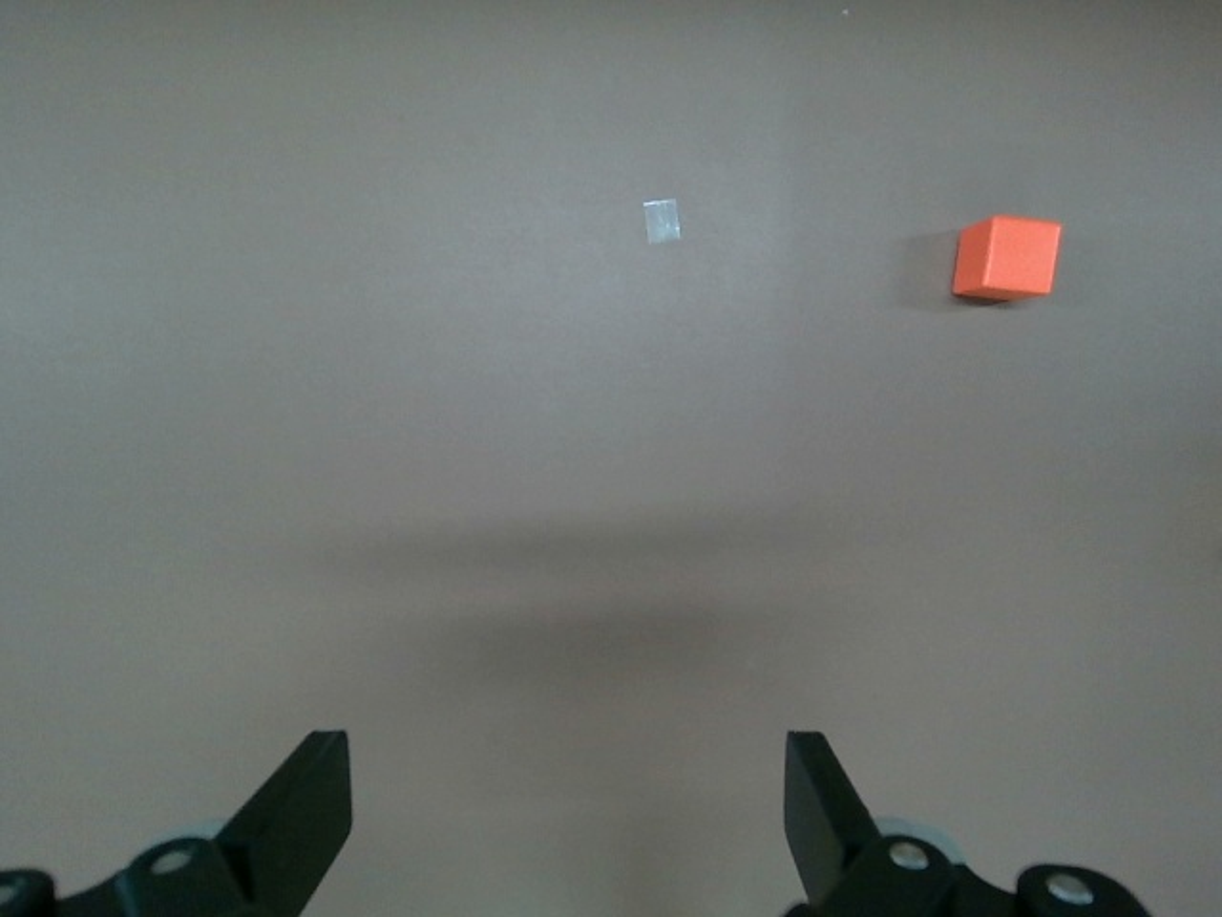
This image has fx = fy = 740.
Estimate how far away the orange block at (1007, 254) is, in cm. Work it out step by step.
Real size ≈ 5.6 cm
Endpoints: (1001, 299), (1013, 216)
Apparent size = √((1013 - 1001)² + (299 - 216)²) = 84 px
Distance from the camera = focal length · real size / apparent size = 740 · 5.6 / 84 = 49.3 cm
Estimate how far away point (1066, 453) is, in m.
0.576
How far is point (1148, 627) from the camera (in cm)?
59.7
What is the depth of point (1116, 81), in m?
0.539
